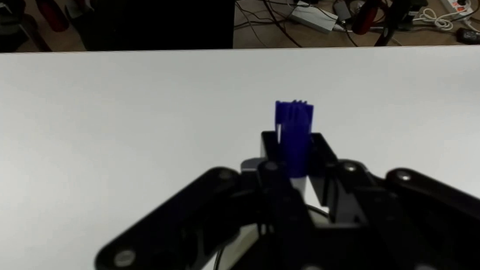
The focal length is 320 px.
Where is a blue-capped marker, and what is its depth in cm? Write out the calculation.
Position in the image: (293, 112)
Edges: (278, 140), (311, 141)
Size in pixels = sqrt((311 - 278)^2 + (141 - 140)^2) = 33 px
True size: about 1.6 cm
Depth = focal length * true size / size in pixels = 320 * 1.6 / 33 = 15.5 cm
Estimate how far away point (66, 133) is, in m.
0.322
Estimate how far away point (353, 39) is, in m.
1.632
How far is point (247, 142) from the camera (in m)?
0.326
